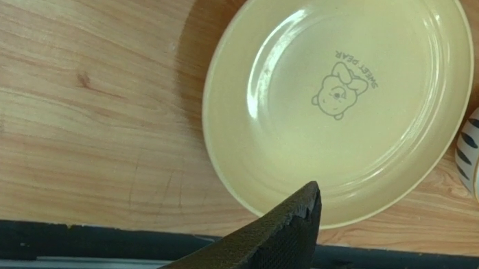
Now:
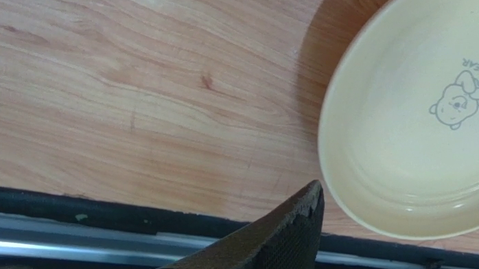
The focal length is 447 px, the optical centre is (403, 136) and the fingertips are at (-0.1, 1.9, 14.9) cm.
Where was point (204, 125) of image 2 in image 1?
[83, 126]
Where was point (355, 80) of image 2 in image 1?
[234, 71]
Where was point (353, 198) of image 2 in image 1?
[254, 196]
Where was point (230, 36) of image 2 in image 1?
[105, 33]
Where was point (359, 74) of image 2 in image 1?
[237, 65]
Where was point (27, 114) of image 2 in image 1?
out of view
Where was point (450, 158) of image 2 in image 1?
[339, 149]
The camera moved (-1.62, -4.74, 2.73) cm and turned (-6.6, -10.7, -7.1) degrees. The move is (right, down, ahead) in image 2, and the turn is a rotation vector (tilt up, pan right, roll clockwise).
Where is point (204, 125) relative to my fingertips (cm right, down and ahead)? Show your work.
Same point in image 1: (83, 126)
Lens distortion: small
With the camera's turn undone = (83, 126) rotated by (6.6, 10.7, 7.1) degrees = (198, 47)
Parallax in y = 47 - 125 = -78 px
Pixels from centre = 47 - 136 = -89 px
Depth = (focal length × move down - pixels from centre × move ahead) / parallax = (447 × (-4.74) - (-89) × 2.73) / (-78) = (-2118.78 - (-242.97)) / (-78) = -1875.81 / (-78) = 24.0 cm
Right of the camera = (x - centre x) × depth / focal length = (204 - 403) × 24.0 / 447 = -10.7 cm
Down from the camera = (y - centre y) × depth / focal length = (125 - 136) × 24.0 / 447 = -0.6 cm
From the fingertips = (right, down, depth) - fingertips = (-10.7, -0.6, 24.0) - (-0.1, 1.9, 14.9) = (-10.6, -2.5, 9.1) cm
Between the fingers? no
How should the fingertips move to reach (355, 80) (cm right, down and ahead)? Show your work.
Same point in image 1: (234, 71)
Lens distortion: small
With the camera's turn undone = (234, 71) rotated by (6.6, 10.7, 7.1) degrees = (333, 7)
Parallax in y = 7 - 80 = -73 px
Pixels from centre = 7 - 136 = -129 px
Depth = (focal length × move down - pixels from centre × move ahead) / parallax = (447 × (-4.74) - (-129) × 2.73) / (-73) = (-2118.78 - (-352.17)) / (-73) = -1766.61 / (-73) = 24.2 cm
Right of the camera = (x - centre x) × depth / focal length = (355 - 403) × 24.2 / 447 = -2.6 cm
Down from the camera = (y - centre y) × depth / focal length = (80 - 136) × 24.2 / 447 = -3.0 cm
From the fingertips = (right, down, depth) - fingertips = (-2.6, -3.0, 24.2) - (-0.1, 1.9, 14.9) = (-2.5, -4.9, 9.3) cm
Between the fingers? no
